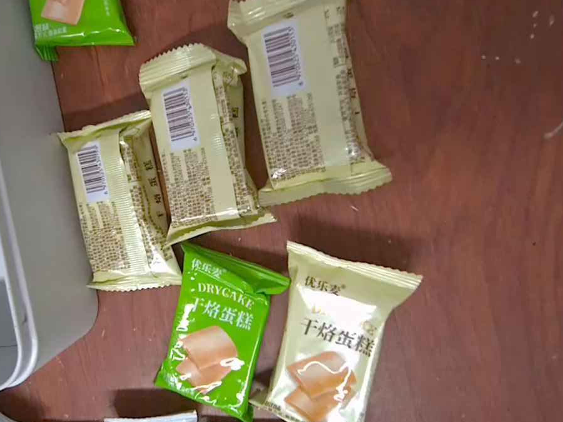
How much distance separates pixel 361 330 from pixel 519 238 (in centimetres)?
7.3

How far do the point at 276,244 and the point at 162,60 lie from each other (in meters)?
0.096

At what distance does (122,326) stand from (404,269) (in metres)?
0.144

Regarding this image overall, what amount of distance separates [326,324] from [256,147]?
8.1 centimetres

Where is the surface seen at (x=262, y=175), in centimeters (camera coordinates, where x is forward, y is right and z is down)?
(19.9, -1.1, -1.6)

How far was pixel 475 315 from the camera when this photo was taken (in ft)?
0.643

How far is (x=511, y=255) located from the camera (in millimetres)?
192

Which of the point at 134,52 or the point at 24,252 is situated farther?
the point at 134,52

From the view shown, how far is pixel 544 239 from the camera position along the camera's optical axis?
0.623 ft

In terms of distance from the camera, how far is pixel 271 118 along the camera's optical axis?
179mm

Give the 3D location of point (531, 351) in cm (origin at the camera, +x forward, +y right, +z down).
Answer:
(19.5, 10.2, 5.5)

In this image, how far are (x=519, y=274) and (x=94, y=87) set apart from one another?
211mm

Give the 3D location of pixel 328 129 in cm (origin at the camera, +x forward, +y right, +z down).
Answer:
(17.5, 1.7, -3.0)

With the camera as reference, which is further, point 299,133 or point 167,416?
point 167,416

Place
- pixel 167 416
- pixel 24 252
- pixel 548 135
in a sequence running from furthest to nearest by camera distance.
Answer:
pixel 167 416 > pixel 548 135 > pixel 24 252

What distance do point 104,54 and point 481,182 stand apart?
182mm

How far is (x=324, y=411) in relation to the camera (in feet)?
0.626

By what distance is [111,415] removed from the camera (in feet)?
0.727

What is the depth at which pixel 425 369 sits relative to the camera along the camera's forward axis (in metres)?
0.201

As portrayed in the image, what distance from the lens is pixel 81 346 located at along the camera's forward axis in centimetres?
21.9

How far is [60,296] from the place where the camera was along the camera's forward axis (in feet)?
0.605

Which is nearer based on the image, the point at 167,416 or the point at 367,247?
the point at 367,247

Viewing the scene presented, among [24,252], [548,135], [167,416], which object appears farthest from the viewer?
[167,416]
